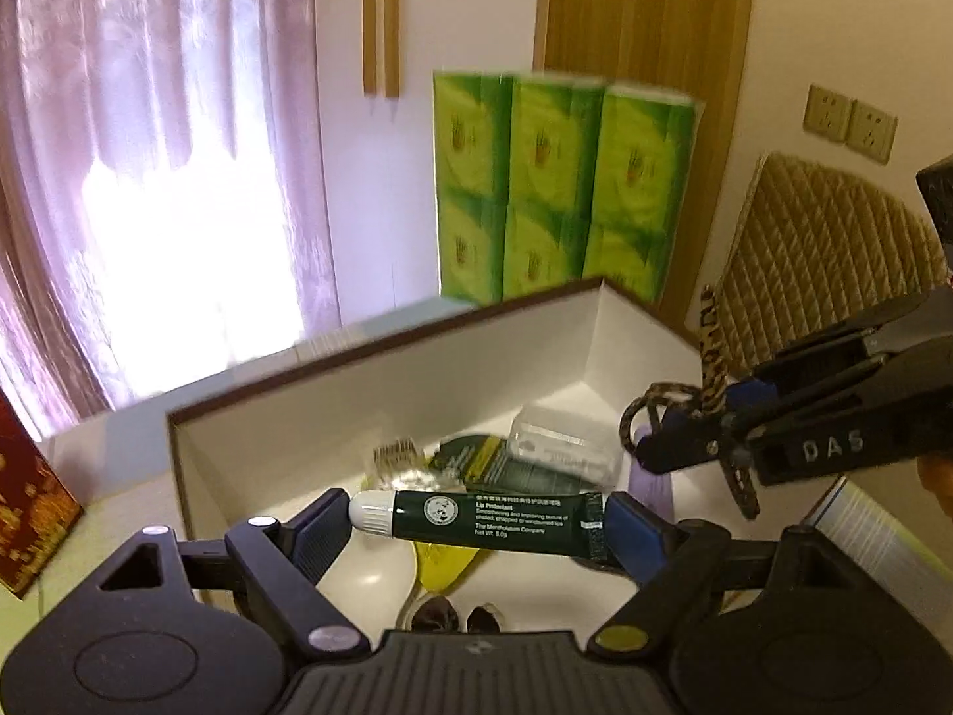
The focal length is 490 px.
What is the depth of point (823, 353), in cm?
19.3
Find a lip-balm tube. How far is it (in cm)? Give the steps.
Location: (482, 520)
Endpoints: (481, 548), (483, 493)
Size in the image = √((483 - 481)² + (548 - 493)²) = 55 px
Real size ≈ 1.7 cm
Distance from the camera = focal length · real size / size in the image = 490 · 1.7 / 55 = 15.1 cm
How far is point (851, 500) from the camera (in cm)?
35.7
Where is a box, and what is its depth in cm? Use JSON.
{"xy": [384, 388], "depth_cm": 33.2}
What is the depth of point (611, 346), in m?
0.417
